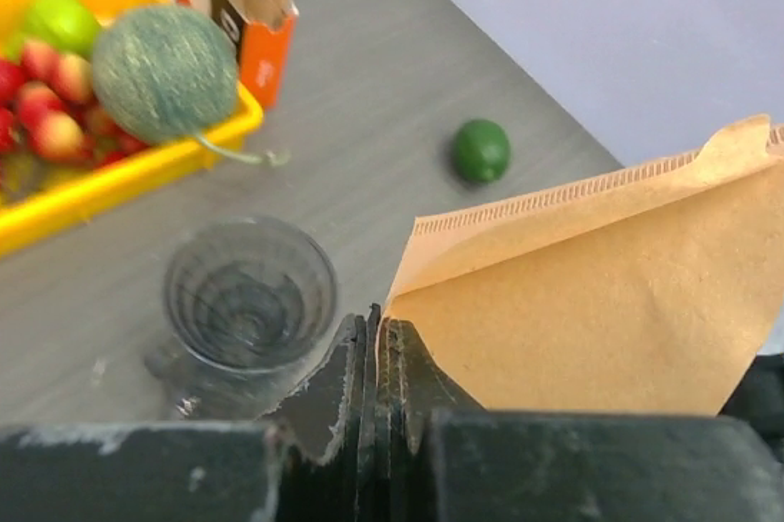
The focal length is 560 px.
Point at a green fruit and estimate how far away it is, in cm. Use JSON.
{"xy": [481, 153], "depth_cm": 63.1}
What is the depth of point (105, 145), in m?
0.513
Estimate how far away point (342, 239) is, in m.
0.581
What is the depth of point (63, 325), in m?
0.457
